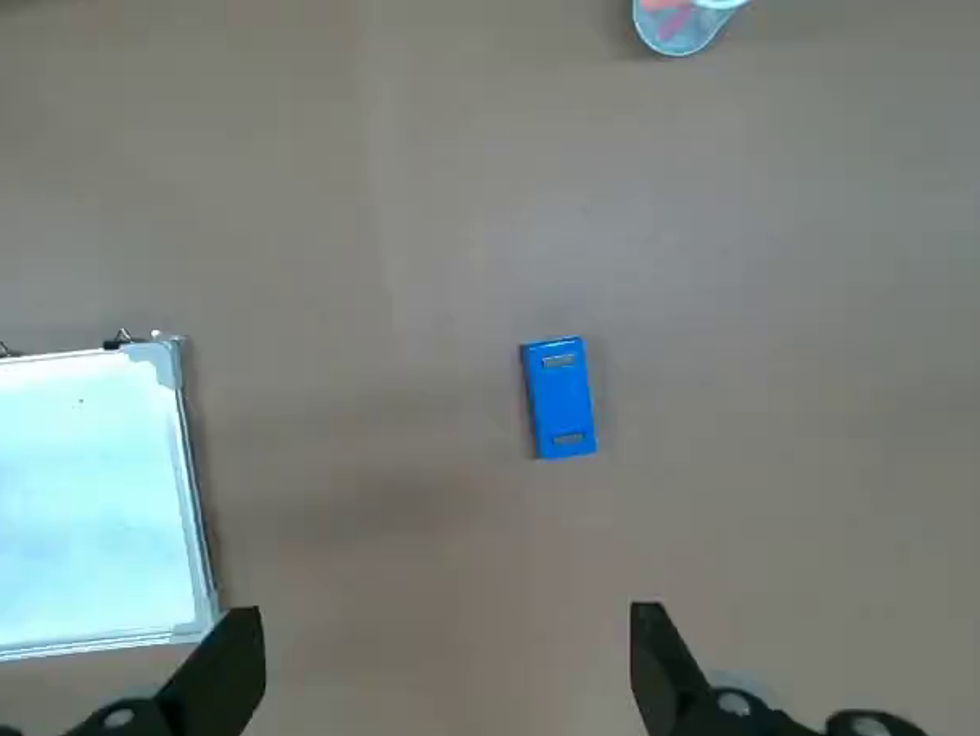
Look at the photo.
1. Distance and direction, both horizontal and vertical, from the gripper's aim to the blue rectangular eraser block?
Right 68 mm and up 31 mm
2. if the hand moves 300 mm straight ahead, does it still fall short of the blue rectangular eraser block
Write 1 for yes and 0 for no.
1
